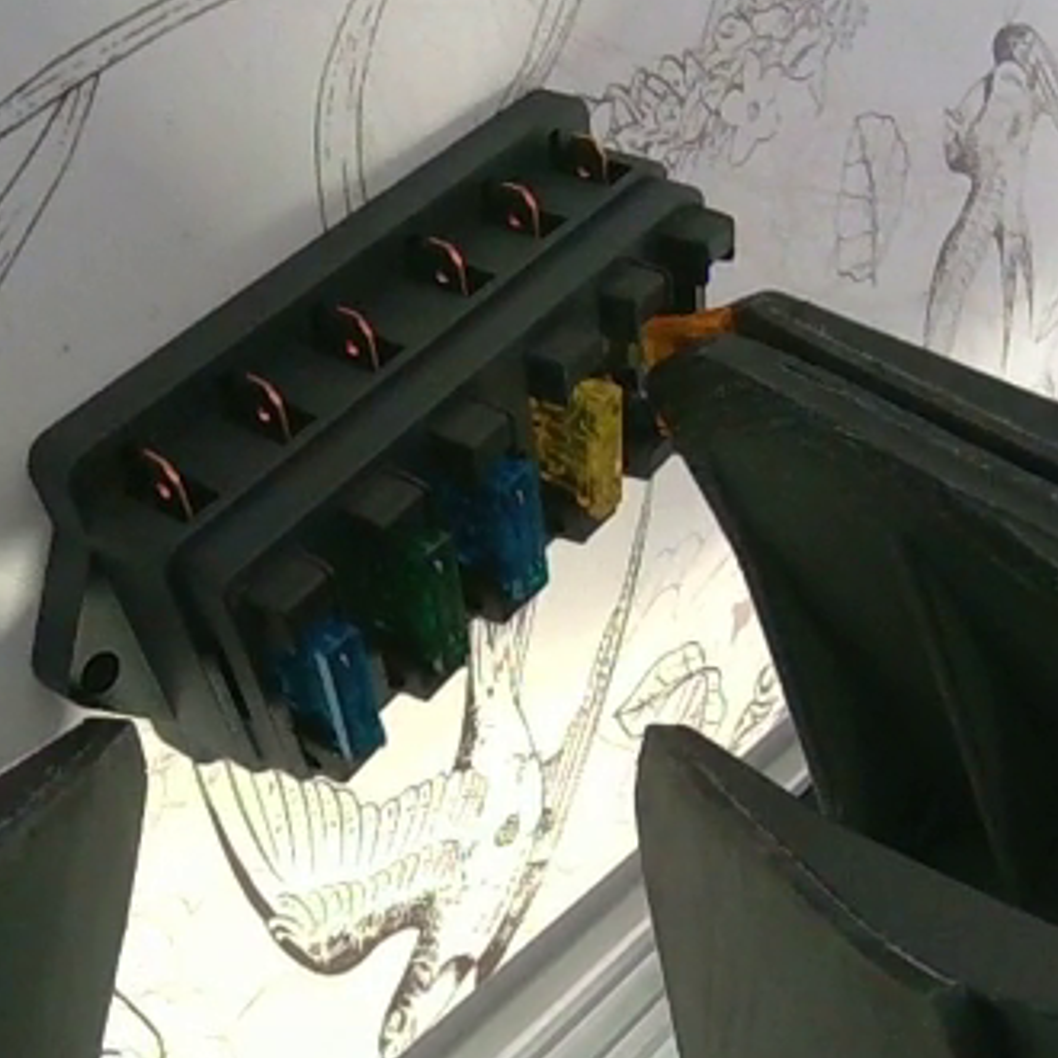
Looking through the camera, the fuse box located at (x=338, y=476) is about 5.3 in away.
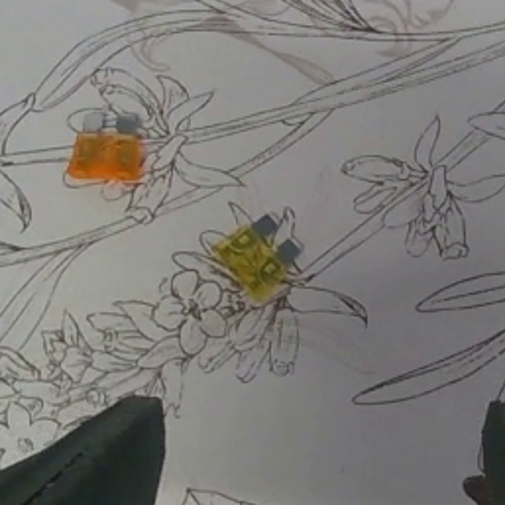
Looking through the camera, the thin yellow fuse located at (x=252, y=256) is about 8.1 in away.
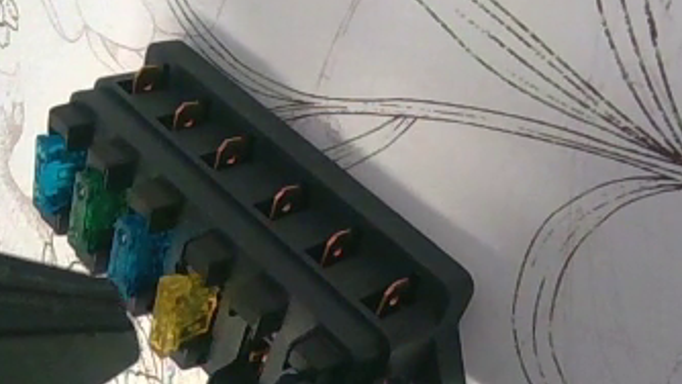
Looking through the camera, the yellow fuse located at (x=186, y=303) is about 6.0 in away.
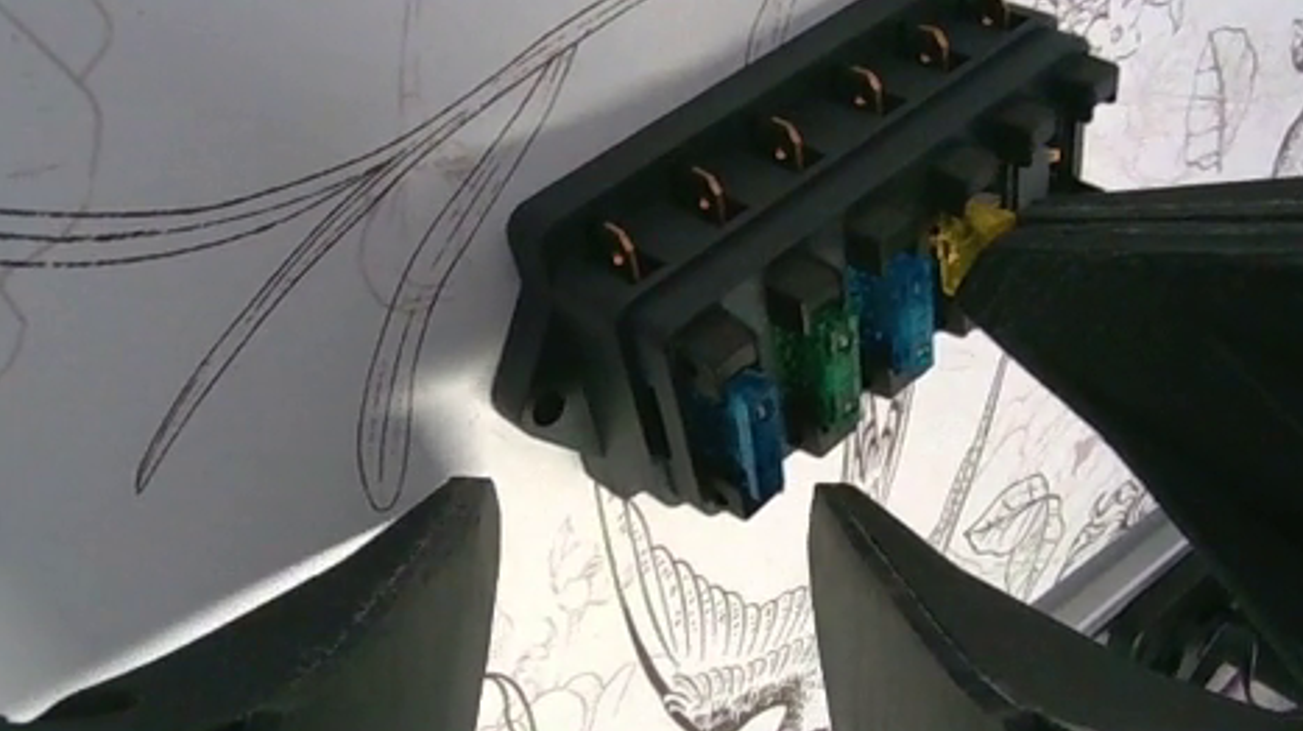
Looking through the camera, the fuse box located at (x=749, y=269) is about 5.4 in away.
